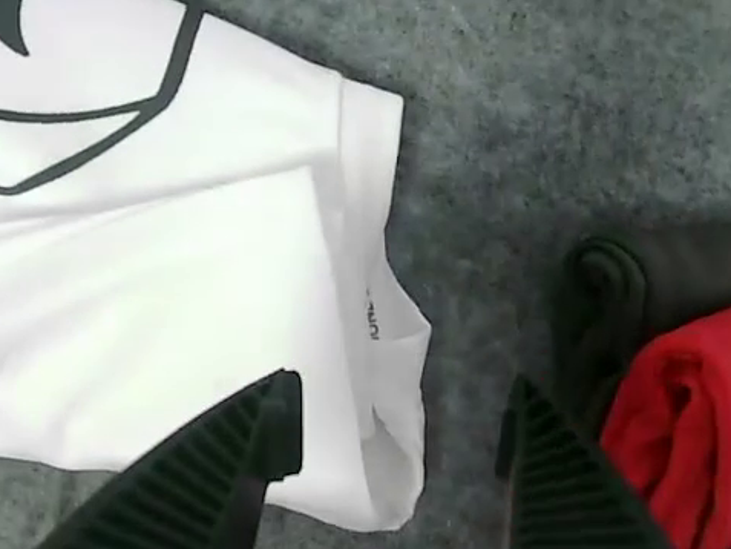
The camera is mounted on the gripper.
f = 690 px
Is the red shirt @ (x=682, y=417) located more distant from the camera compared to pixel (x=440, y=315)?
No
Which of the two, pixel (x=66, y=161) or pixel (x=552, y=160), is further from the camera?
Pixel (x=552, y=160)
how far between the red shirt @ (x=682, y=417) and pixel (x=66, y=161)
16.5 centimeters
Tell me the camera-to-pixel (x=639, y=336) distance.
17.7 centimeters
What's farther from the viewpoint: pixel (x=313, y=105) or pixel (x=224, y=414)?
Pixel (x=313, y=105)
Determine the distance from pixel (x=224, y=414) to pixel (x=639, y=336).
11.3 centimeters
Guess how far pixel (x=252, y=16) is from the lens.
19.6 centimeters
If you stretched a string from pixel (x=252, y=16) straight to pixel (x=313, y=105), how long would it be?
3.3 centimeters
